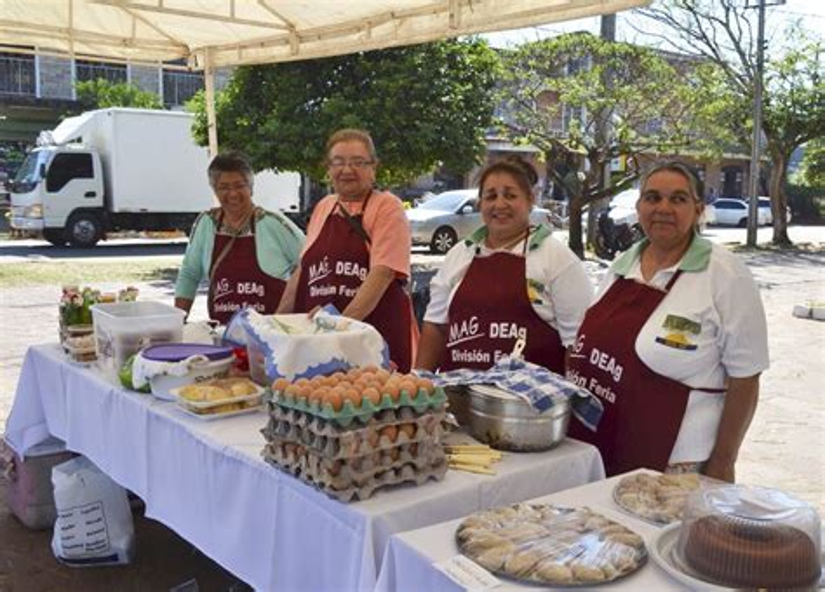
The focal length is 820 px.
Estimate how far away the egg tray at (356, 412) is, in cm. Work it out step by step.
Edge pixels: (271, 404), (447, 401)
Real size ≈ 39.0 cm
Size in the image = √((447 − 271)² + (404 − 401)²) = 176 px
Depth = focal length × real size ÷ size in the image = 820 × 39.0 ÷ 176 = 181.7 cm
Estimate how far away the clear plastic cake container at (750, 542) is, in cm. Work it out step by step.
Edge pixels: (679, 536), (821, 536)
Real size ≈ 25.2 cm
Size in the image = 821 − 679 = 142 px
Depth = focal length × real size ÷ size in the image = 820 × 25.2 ÷ 142 = 145.5 cm
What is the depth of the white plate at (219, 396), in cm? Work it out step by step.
Edge pixels: (176, 401), (263, 392)
Real size ≈ 25.6 cm
Size in the image = √((263 − 176)² + (401 − 392)²) = 87 px
Depth = focal length × real size ÷ size in the image = 820 × 25.6 ÷ 87 = 241.3 cm
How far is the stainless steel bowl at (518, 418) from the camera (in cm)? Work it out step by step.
Edge pixels: (467, 413), (566, 431)
Real size ≈ 26.0 cm
Size in the image = √((566 − 467)² + (431 − 413)²) = 101 px
Depth = focal length × real size ÷ size in the image = 820 × 26.0 ÷ 101 = 211.1 cm
